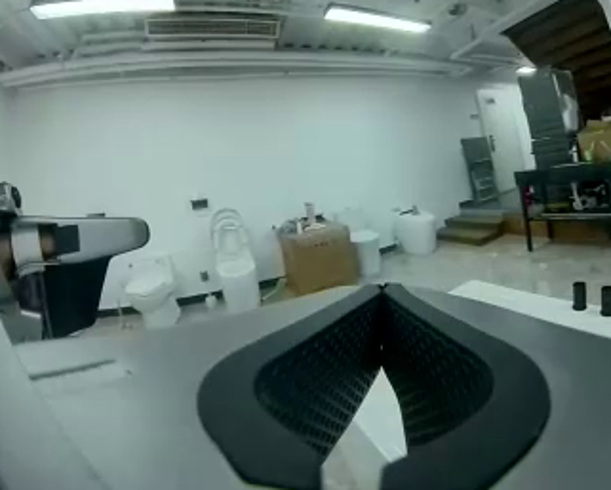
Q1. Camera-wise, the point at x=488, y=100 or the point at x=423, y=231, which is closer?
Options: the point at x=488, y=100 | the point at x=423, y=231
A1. the point at x=423, y=231

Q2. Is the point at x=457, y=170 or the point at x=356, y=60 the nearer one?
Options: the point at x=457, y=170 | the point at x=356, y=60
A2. the point at x=356, y=60

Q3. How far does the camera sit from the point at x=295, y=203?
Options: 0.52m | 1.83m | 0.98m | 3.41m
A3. 3.41m

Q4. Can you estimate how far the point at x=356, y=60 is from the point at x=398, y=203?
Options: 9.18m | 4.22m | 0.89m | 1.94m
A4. 1.94m

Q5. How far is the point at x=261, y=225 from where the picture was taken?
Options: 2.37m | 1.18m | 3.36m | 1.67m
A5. 3.36m

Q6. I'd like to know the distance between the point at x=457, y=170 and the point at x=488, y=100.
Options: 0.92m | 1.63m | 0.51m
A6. 1.63m

